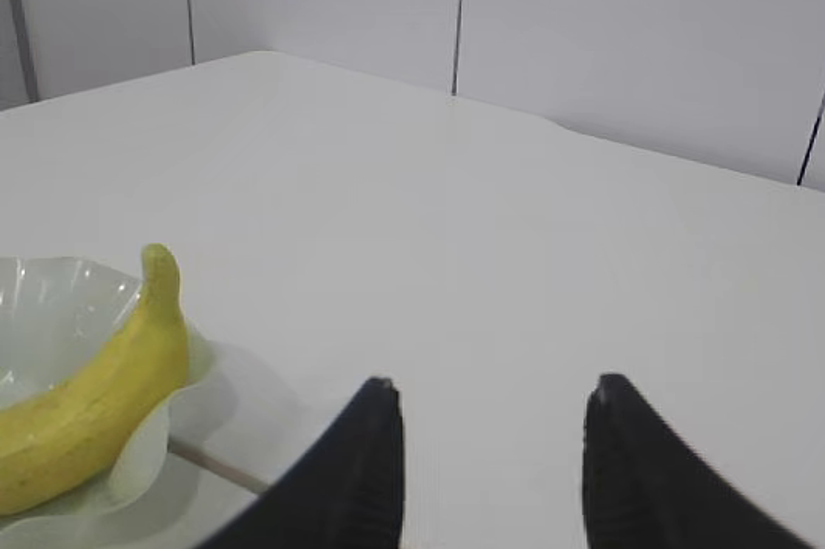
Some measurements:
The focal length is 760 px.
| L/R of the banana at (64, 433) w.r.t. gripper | Left. |
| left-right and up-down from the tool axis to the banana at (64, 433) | 0.168 metres to the left / 0.123 metres down. |
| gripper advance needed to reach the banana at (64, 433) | 0.150 metres. |
